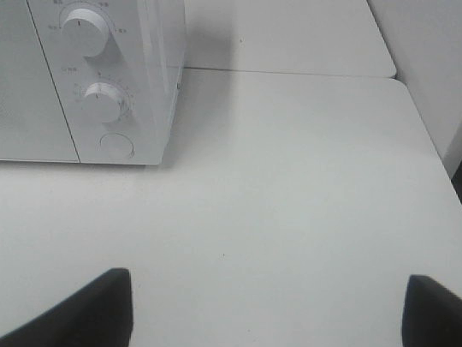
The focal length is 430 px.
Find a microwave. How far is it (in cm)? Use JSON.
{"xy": [91, 68], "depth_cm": 41.1}
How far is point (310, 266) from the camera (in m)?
0.436
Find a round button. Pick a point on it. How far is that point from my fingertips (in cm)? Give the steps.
Where the fingertips would meet: pixel (274, 301), depth: about 12.0 cm
Round button: pixel (85, 29), depth: about 36.8 cm
Ahead = object depth - fingertip depth = 36.8 - 12.0 = 24.8 cm
Right of the fingertips: about -16.0 cm
Down from the fingertips: about -16.8 cm
Straight-line distance = sqrt(ahead^2 + right^2 + down^2) = sqrt(24.8^2 + (-16.0)^2 + (-16.8)^2) = 34.0 cm
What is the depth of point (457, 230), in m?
0.486
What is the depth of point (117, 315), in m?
0.106
